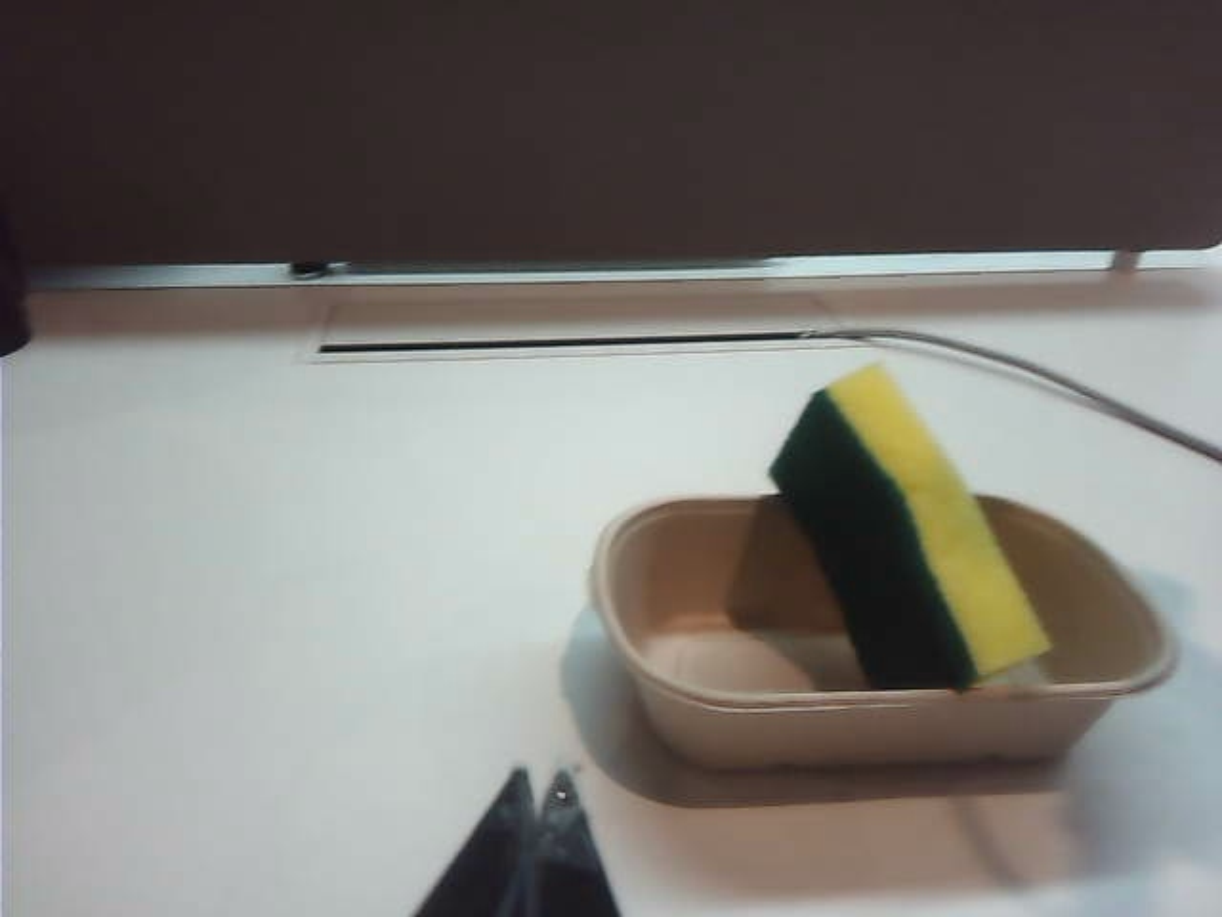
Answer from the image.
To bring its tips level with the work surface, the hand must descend 5.9 inches.
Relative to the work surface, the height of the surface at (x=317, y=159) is 3.8 inches.
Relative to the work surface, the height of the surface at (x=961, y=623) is 2.6 inches.
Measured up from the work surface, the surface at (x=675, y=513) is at 1.7 inches.
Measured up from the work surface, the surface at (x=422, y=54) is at 6.6 inches.
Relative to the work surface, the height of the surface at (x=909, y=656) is 1.7 inches.
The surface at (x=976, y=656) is 2.4 inches above the work surface.
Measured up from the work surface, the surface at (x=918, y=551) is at 3.0 inches.
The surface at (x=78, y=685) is 0.0 inches above the work surface.
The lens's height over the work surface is 9.1 inches.
